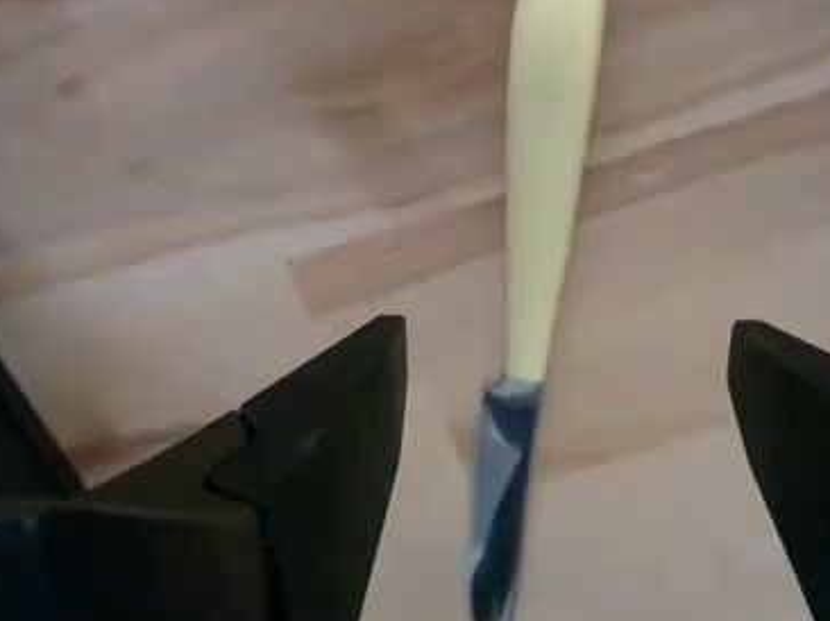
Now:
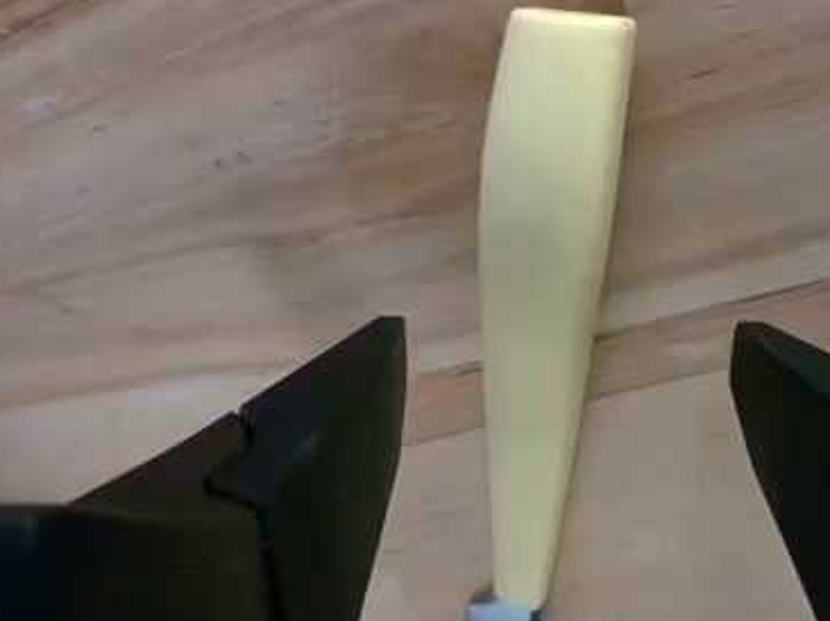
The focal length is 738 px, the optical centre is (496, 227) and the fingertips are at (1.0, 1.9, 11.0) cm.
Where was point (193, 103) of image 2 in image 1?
[288, 8]
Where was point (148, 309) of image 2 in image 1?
[238, 174]
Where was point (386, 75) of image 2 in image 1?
out of view
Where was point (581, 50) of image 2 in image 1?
out of view
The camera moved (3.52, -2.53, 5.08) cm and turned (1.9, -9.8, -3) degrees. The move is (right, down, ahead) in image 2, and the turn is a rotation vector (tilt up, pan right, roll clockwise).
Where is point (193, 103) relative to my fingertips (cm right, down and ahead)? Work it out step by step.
In image 1: (288, 8)
Lens distortion: small
With the camera's turn undone = (288, 8) rotated by (-1.9, 9.8, 3) degrees = (431, 34)
Disparity in x = 431 - 193 = 238 px
Pixels from centre = 431 - 496 = -65 px
Depth = (focal length · move right - pixels from centre · move ahead) / disparity = (738 · 3.52 - (-65) · 5.08) / 238 = (2597.76 - (-330.2)) / 238 = 2927.96 / 238 = 12.3 cm
Right of the camera = (x - centre x) · depth / focal length = (193 - 496) · 12.3 / 738 = -5.0 cm
Down from the camera = (y - centre y) · depth / focal length = (103 - 227) · 12.3 / 738 = -2.1 cm
Offset = (right, down, depth) - fingertips = (-5.0, -2.1, 12.3) - (1.0, 1.9, 11.0) = (-6.0, -4.0, 1.3) cm
Between the fingers? no
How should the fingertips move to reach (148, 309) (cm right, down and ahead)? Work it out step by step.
In image 1: (238, 174)
Lens distortion: small
With the camera's turn undone = (238, 174) rotated by (-1.9, 9.8, 3) degrees = (376, 191)
Disparity in x = 376 - 148 = 228 px
Pixels from centre = 376 - 496 = -120 px
Depth = (focal length · move right - pixels from centre · move ahead) / disparity = (738 · 3.52 - (-120) · 5.08) / 228 = (2597.76 - (-609.6)) / 228 = 3207.36 / 228 = 14.1 cm
Right of the camera = (x - centre x) · depth / focal length = (148 - 496) · 14.1 / 738 = -6.6 cm
Down from the camera = (y - centre y) · depth / focal length = (309 - 227) · 14.1 / 738 = 1.6 cm
Offset = (right, down, depth) - fingertips = (-6.6, 1.6, 14.1) - (1.0, 1.9, 11.0) = (-7.6, -0.3, 3.1) cm
Between the fingers? no
